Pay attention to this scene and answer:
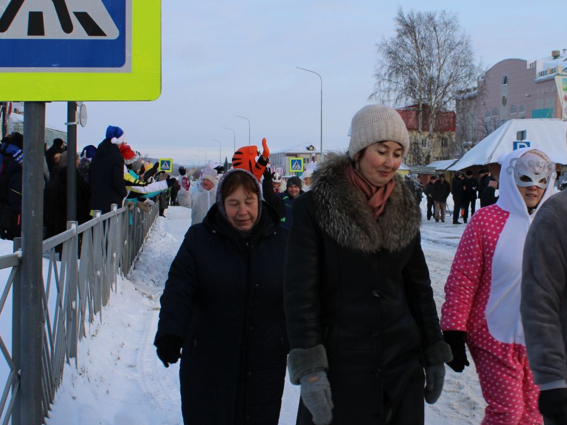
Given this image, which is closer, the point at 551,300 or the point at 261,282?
the point at 551,300

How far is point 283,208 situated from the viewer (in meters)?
5.21

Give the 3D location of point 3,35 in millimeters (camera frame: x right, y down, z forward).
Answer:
(-1060, -681, 3203)

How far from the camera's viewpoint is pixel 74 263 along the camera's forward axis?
6236 mm

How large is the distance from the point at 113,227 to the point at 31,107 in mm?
6894

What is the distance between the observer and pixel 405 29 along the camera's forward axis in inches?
2023

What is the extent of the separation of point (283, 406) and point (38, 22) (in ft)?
11.8

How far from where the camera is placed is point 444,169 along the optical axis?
43621 millimetres

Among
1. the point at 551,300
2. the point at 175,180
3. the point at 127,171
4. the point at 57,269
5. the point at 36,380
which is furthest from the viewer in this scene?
the point at 175,180

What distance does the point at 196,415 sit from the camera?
4.08 metres

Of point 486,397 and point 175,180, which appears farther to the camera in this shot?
point 175,180

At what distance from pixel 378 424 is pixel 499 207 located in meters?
1.67

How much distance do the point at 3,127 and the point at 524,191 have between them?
10.7 meters

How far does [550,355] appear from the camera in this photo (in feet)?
9.14

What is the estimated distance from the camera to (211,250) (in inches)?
165

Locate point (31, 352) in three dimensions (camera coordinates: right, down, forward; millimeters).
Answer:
(-1044, 588, 3498)

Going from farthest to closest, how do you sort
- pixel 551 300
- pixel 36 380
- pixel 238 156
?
pixel 238 156
pixel 36 380
pixel 551 300

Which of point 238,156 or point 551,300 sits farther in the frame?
point 238,156

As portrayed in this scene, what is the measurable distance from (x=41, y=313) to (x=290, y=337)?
44.3 inches

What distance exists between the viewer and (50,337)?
497cm

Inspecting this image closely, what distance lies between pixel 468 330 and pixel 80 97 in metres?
2.32

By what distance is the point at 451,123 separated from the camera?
5855 cm

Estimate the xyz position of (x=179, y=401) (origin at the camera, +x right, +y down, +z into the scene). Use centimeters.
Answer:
(-75, 140, 601)
